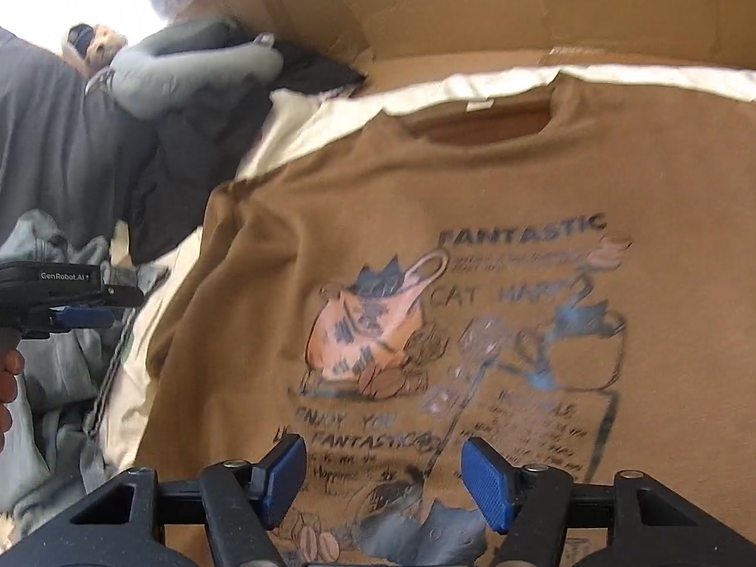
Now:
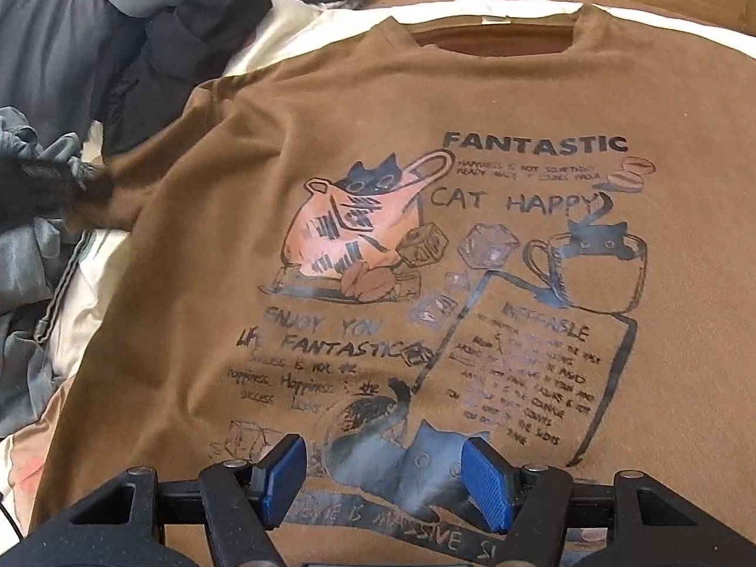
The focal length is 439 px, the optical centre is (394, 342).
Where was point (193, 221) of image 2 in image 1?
[223, 328]
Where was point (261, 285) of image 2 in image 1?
[290, 387]
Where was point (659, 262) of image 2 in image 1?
[637, 334]
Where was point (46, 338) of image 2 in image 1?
[96, 432]
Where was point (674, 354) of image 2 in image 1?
[653, 419]
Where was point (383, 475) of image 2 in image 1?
[404, 547]
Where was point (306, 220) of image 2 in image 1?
[324, 326]
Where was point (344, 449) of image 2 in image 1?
[371, 527]
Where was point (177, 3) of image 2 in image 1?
[184, 105]
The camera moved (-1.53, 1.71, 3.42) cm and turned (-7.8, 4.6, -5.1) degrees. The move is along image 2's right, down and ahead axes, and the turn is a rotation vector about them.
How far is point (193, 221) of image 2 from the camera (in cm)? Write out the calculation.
Match in image 1: (223, 328)
Lens distortion: too large to triangulate
Depth by eye ≈ 27.9 cm
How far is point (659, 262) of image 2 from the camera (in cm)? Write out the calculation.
Match in image 1: (637, 334)
Lens distortion: too large to triangulate
Depth by eye ≈ 18.7 cm
